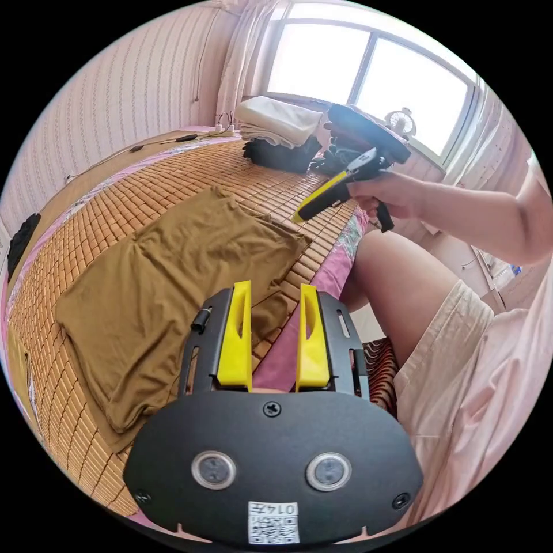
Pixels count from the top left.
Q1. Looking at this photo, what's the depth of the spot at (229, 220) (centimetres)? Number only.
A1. 31.4

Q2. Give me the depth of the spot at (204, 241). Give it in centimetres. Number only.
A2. 27.4

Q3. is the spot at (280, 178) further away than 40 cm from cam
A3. Yes.

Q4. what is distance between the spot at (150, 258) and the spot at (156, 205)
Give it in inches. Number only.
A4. 8.0

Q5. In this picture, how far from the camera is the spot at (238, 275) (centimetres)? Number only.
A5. 24.9

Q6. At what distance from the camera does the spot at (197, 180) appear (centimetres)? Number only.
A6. 41.2

